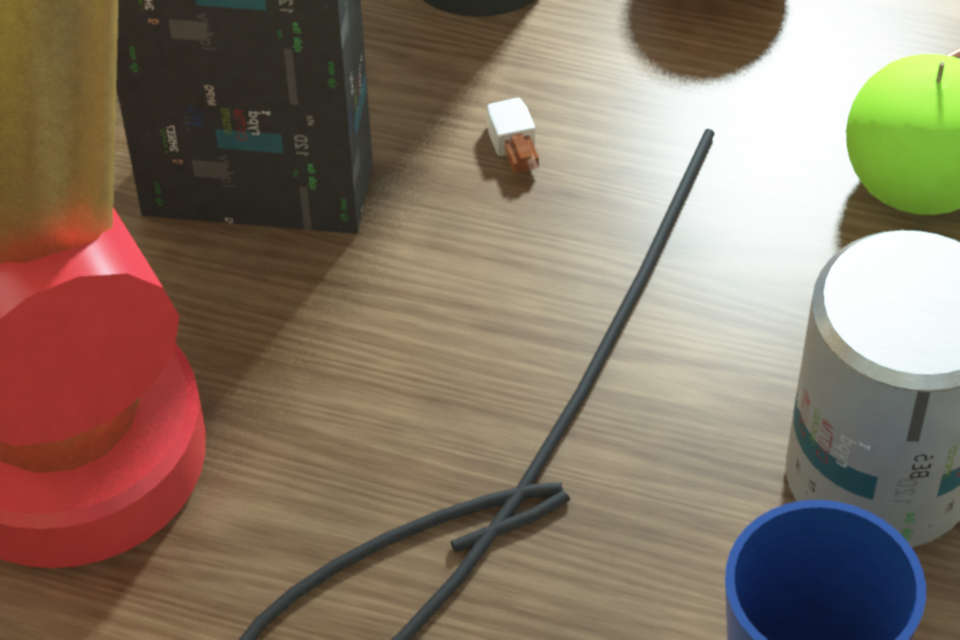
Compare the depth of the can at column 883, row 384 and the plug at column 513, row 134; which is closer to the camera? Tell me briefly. The can is closer.
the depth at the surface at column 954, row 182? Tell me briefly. Roughly 93.0 cm.
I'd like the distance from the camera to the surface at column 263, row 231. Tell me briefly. Close to 96.9 cm.
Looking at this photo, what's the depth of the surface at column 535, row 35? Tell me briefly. About 104.3 cm from the camera.
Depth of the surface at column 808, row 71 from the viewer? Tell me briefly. 102.6 cm, roughly.
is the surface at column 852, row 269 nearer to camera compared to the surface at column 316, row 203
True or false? true
